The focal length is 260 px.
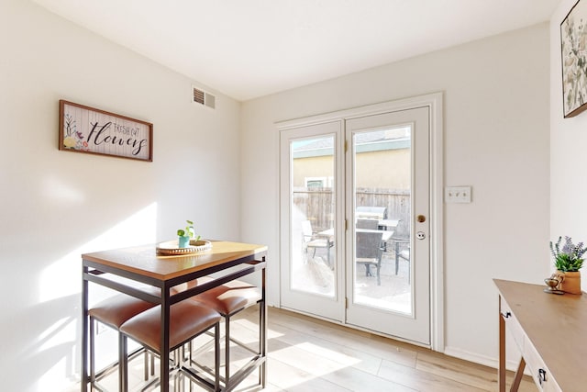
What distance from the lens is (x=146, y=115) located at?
2.19m

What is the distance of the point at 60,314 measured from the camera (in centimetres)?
169

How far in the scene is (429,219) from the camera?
2.13 metres

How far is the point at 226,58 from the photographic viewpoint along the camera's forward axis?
224 centimetres

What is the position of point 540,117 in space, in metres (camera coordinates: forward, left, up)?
(1.76, -1.69, 0.53)

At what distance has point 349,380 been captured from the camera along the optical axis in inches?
70.7

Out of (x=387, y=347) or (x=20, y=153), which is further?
(x=387, y=347)

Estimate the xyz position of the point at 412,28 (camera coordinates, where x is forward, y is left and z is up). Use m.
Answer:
(1.84, -0.85, 1.19)

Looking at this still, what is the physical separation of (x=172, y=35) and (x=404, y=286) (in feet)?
9.01

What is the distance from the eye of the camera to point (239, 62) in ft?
7.59

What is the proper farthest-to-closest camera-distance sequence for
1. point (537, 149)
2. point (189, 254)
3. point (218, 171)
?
point (218, 171)
point (537, 149)
point (189, 254)

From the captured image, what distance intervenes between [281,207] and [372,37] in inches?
70.8

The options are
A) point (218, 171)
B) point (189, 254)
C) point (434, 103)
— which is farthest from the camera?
point (218, 171)

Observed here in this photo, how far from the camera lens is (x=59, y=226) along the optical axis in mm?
1680

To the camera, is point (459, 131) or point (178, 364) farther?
point (459, 131)

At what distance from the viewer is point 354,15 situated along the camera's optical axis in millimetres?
1701

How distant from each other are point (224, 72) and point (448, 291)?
2.76m

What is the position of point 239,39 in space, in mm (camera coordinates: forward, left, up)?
(1975, 411, 1193)

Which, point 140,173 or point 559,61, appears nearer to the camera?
point 559,61

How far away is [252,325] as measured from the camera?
2.54 meters

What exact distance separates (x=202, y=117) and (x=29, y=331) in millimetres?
2098

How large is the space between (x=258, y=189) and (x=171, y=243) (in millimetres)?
1507

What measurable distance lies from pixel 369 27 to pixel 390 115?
0.74 meters
